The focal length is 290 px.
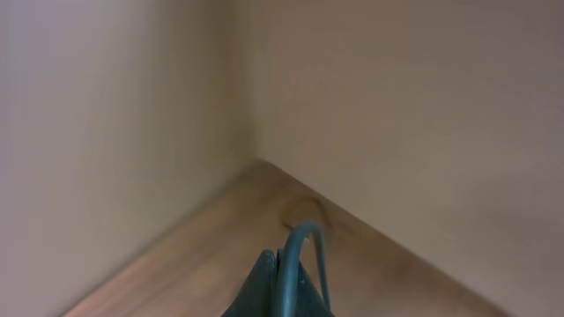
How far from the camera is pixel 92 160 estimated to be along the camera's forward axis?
0.504 metres

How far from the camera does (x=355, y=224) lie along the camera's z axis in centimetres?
72.3

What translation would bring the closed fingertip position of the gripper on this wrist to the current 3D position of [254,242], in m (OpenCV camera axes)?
(-0.061, 0.172, 0.602)

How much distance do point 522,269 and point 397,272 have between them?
0.735 ft

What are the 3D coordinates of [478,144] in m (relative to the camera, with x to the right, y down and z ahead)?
(0.283, -0.019, 0.404)

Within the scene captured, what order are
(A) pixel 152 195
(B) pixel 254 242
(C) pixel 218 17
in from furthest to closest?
(B) pixel 254 242, (A) pixel 152 195, (C) pixel 218 17

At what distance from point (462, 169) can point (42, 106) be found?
25.27 inches

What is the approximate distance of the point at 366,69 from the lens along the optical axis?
44.9cm

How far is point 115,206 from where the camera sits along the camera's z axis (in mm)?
576

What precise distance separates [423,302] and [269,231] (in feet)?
1.205

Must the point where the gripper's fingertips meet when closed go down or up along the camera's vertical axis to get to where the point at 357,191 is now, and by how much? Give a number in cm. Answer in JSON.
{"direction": "down", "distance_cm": 3.9}

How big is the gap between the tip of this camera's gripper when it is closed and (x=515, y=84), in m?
0.390

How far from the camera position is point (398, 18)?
1.242 feet

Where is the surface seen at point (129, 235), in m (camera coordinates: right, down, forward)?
(-0.333, 0.173, 0.634)

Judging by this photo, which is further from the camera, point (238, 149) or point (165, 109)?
point (238, 149)

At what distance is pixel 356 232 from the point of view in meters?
0.712

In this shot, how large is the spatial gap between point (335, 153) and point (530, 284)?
401mm

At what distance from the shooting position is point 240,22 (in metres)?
0.546

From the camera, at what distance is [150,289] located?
630 millimetres

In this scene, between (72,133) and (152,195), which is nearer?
(72,133)

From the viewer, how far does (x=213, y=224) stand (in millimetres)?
736

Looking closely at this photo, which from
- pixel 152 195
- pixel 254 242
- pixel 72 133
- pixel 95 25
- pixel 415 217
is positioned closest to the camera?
pixel 95 25

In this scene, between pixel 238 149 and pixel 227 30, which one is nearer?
pixel 227 30

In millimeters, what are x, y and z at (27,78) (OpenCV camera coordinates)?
(-348, -110, 391)

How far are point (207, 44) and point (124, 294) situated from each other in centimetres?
56.3

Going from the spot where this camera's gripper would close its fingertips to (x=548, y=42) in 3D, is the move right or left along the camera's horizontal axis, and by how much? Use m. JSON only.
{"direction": "right", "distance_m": 0.285}

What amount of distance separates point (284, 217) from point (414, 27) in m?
0.519
